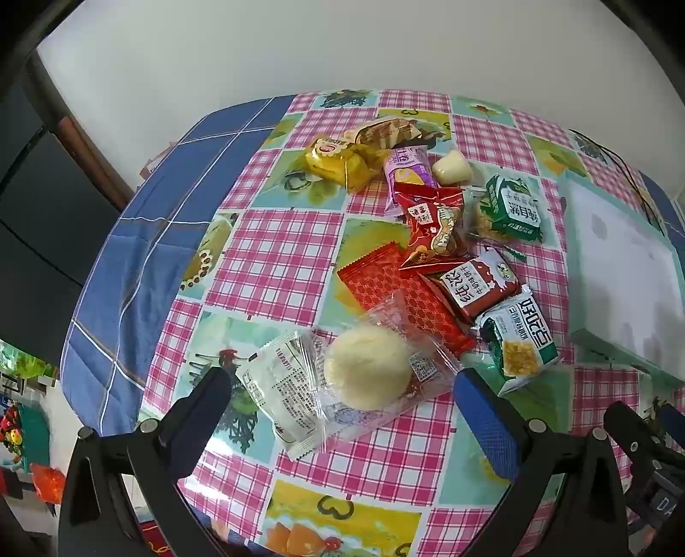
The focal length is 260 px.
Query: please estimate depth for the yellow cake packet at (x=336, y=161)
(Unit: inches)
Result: 10.7 inches
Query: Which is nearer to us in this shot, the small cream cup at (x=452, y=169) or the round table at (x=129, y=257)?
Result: the small cream cup
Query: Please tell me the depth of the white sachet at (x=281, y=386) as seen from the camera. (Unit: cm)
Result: 18.7 centimeters
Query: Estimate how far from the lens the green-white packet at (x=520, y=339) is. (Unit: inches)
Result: 6.5 inches
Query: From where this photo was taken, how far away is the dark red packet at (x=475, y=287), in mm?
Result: 198 millimeters
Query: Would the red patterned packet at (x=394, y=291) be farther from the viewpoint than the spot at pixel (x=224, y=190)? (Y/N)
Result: N
